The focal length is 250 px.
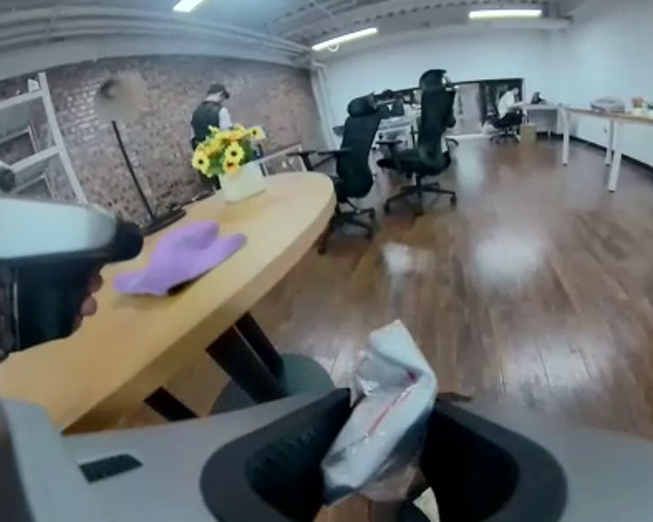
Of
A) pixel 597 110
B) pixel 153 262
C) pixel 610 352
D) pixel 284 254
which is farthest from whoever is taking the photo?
pixel 597 110

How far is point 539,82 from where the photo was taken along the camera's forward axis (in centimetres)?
308.5

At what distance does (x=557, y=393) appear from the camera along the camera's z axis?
507mm

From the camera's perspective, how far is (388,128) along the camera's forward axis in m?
2.260

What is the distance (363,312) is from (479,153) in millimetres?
3677

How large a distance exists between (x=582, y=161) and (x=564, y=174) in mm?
894

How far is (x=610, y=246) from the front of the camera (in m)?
0.857

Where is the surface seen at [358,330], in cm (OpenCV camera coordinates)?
(13.7, 31.1, 108.0)

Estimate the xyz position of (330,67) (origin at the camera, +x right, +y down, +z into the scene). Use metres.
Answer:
(-0.097, -4.143, 4.645)

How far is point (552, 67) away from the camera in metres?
2.768

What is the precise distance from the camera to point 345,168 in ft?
5.827

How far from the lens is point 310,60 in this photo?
4470 millimetres

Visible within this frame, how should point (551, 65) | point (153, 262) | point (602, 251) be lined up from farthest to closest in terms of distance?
point (551, 65)
point (602, 251)
point (153, 262)

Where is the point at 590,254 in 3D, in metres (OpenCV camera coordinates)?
(1.424, -0.048, 0.885)

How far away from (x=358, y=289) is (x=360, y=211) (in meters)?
0.900

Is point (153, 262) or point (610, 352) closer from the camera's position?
point (153, 262)

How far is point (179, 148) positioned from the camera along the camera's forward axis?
8.792ft

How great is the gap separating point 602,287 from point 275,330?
1633 millimetres

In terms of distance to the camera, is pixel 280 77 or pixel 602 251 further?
pixel 280 77

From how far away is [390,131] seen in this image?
231.4cm

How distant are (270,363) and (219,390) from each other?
12.08 inches

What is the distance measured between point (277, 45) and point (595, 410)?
214.62 inches

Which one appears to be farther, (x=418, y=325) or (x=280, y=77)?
(x=280, y=77)
